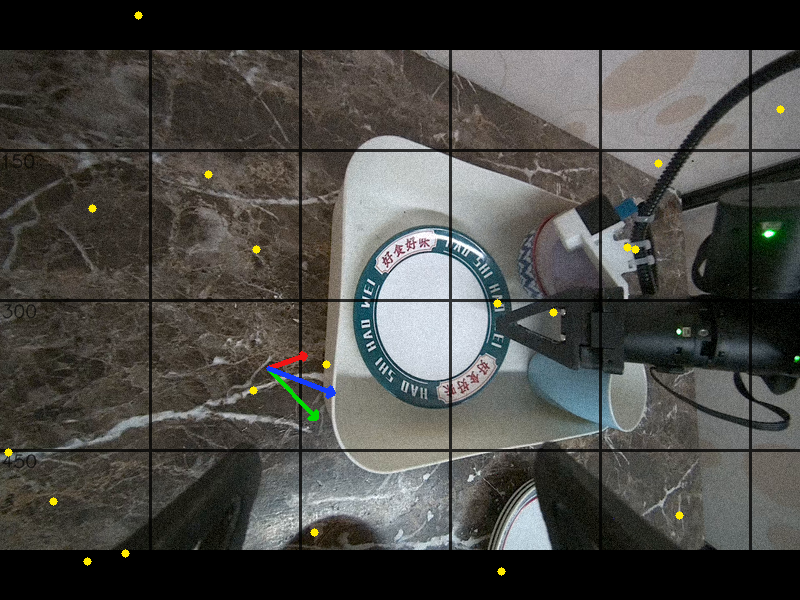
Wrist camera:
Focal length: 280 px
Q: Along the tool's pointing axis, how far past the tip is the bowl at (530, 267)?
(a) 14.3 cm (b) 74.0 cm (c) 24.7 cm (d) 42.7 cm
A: c
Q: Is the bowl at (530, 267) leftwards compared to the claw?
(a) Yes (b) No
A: b
